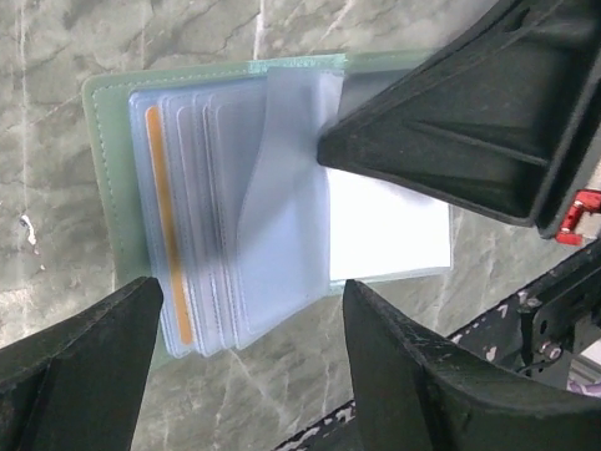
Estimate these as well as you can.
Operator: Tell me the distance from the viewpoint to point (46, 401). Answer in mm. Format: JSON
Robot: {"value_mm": 75}
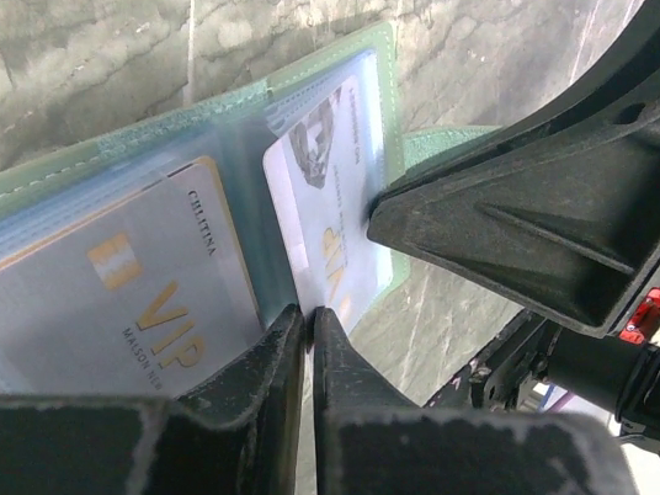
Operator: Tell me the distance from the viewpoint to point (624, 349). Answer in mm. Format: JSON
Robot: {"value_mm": 312}
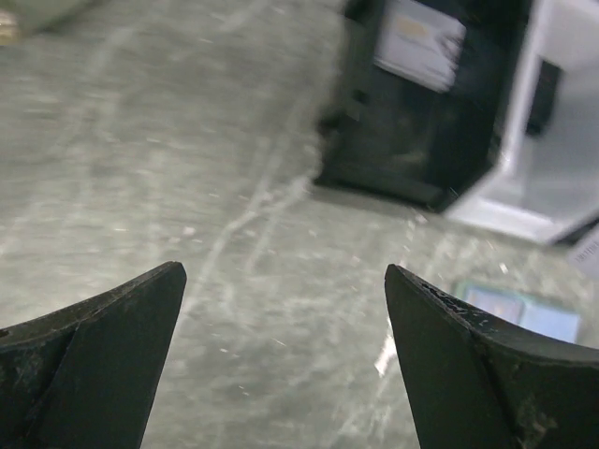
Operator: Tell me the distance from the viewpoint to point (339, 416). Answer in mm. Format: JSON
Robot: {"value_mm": 336}
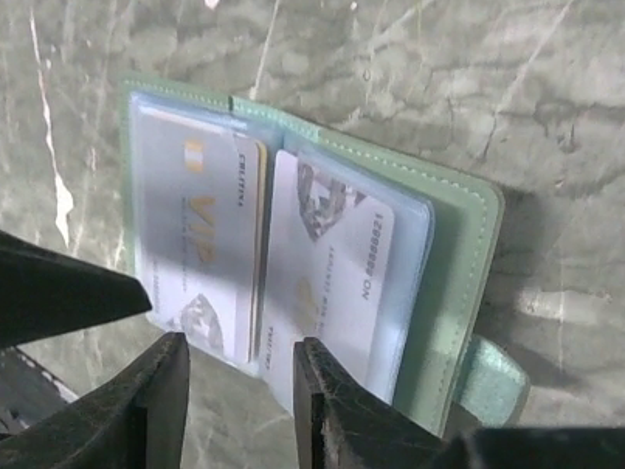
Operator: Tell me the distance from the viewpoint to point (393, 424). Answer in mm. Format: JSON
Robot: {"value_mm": 88}
